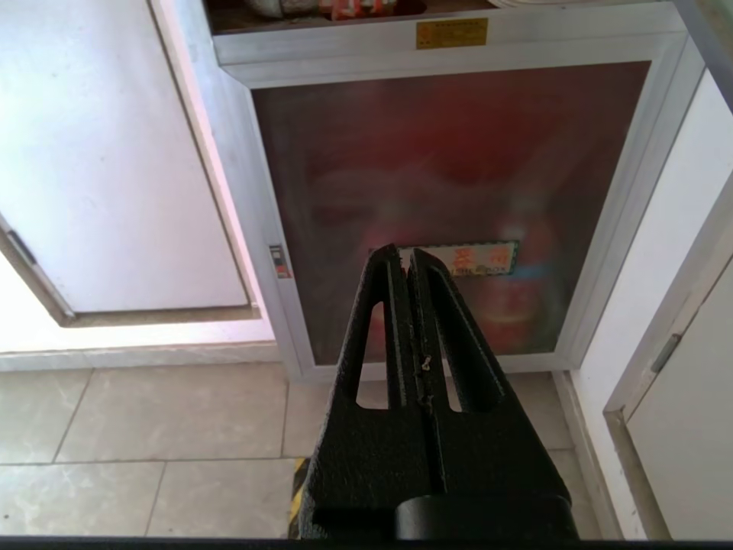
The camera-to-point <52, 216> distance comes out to 1124 mm.
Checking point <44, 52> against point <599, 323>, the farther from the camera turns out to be point <599, 323>.
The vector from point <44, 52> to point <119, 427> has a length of 928 mm.
